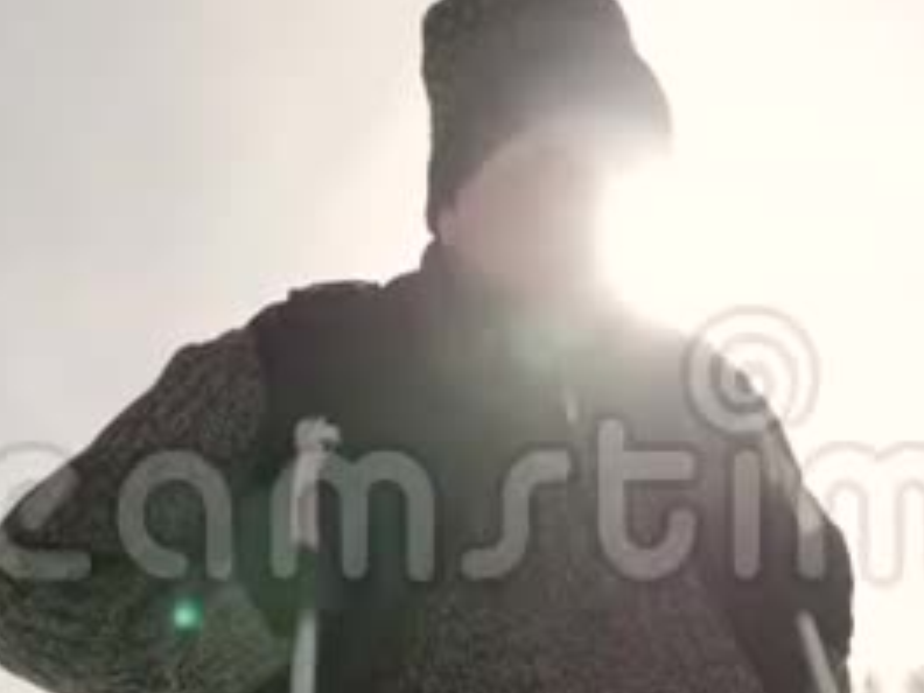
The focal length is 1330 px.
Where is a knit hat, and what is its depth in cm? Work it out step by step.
Position in the image: (526, 68)
Edge pixels: (428, 103), (628, 33)
Size in pixels = √((628 - 428)² + (103 - 33)²) = 212 px
Actual size ≈ 20.0 cm
Depth = focal length × actual size / size in pixels = 1330 × 20.0 / 212 = 125.5 cm
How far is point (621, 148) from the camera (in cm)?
123.7
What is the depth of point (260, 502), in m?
1.027
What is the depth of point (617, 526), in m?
1.183
